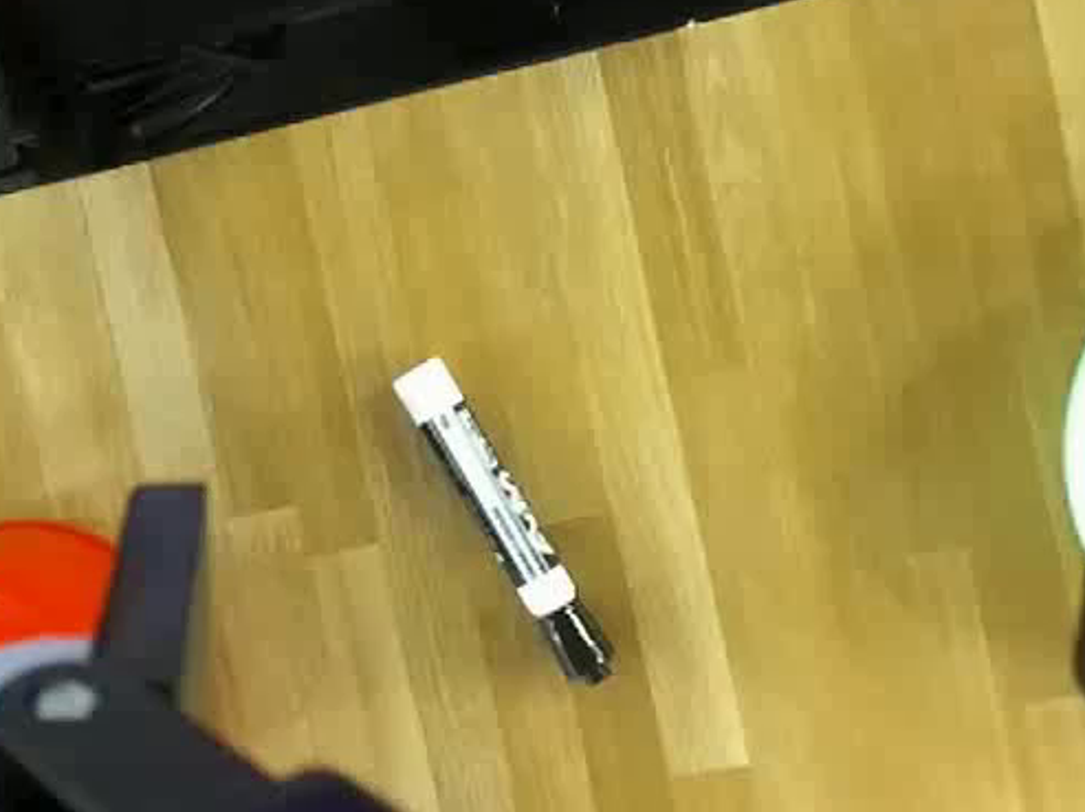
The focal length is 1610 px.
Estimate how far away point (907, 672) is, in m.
0.530
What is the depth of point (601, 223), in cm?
54.3
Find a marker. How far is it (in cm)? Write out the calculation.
Position in the image: (430, 392)
Edges: (415, 369), (600, 678)
Apparent span = √((600 − 415)² + (678 − 369)²) = 360 px
Actual span ≈ 12.1 cm
Distance = focal length × actual span / apparent span = 1610 × 12.1 / 360 = 54.1 cm
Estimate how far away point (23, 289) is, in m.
0.587
